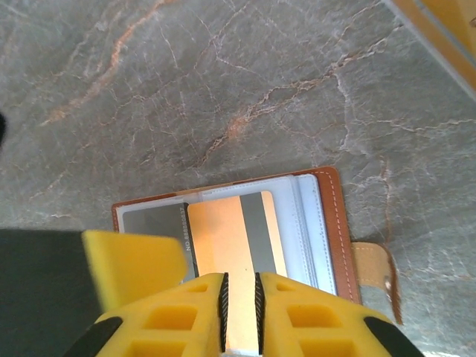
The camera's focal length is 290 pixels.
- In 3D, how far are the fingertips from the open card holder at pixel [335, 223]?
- approx. 7 cm
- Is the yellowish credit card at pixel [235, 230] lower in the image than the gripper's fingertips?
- no
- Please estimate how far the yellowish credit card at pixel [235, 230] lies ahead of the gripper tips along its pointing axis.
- approx. 6 cm
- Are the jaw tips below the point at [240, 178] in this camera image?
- yes
